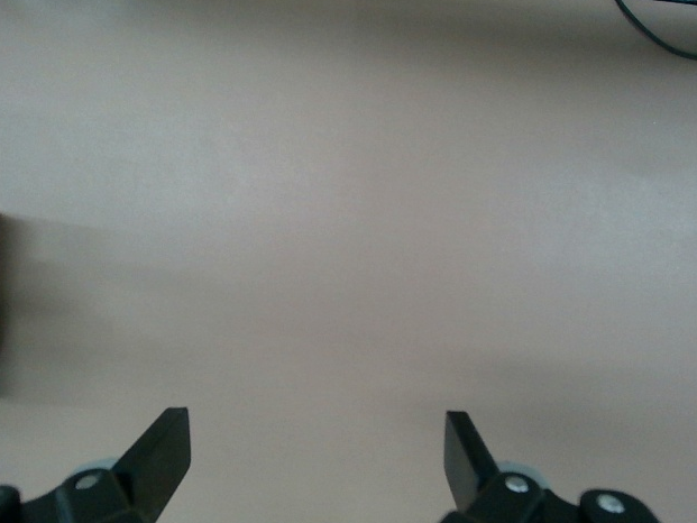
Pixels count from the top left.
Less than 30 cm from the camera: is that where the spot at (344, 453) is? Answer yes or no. No.
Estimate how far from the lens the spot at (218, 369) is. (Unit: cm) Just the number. 59.6
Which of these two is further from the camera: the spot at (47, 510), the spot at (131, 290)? spot at (131, 290)
